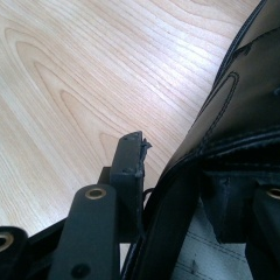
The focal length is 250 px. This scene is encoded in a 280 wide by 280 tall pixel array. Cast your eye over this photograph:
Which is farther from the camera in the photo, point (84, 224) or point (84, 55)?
point (84, 55)

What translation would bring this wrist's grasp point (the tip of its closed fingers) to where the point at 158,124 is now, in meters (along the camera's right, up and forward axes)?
(-0.001, 0.018, 0.071)

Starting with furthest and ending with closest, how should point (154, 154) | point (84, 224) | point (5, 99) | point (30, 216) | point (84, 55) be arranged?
point (5, 99), point (84, 55), point (30, 216), point (154, 154), point (84, 224)

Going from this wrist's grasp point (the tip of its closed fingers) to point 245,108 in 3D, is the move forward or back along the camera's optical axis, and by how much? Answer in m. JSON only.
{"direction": "back", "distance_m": 0.041}

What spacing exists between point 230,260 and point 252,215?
0.088 m

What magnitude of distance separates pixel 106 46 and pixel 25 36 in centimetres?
9.9

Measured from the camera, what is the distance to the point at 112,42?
0.218 metres

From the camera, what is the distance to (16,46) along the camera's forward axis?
0.261 meters

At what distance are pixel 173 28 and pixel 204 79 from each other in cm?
5.4

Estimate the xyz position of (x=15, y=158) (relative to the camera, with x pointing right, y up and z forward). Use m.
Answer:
(-0.107, -0.016, 0.223)

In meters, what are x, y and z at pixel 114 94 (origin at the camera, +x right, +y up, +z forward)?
(-0.020, 0.036, 0.203)

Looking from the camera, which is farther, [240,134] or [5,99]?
[5,99]

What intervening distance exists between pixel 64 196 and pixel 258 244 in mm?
156

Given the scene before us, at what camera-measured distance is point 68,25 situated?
0.243 m

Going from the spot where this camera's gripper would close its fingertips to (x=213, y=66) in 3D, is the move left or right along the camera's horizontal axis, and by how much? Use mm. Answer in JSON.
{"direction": "right", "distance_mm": 39}

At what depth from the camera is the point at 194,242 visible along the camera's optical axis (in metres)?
0.153

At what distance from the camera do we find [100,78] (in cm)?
21.2

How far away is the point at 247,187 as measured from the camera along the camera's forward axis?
74 mm

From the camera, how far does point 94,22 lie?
232 millimetres

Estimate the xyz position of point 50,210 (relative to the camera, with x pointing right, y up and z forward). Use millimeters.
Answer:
(-68, -54, 196)

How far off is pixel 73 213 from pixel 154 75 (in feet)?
0.492

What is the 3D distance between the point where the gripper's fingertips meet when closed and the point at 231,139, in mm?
47

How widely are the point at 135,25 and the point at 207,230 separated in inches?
6.71

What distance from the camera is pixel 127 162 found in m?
0.083

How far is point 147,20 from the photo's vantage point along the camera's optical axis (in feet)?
0.693

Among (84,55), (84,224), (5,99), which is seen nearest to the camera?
(84,224)

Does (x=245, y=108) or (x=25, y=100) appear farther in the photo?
(x=25, y=100)
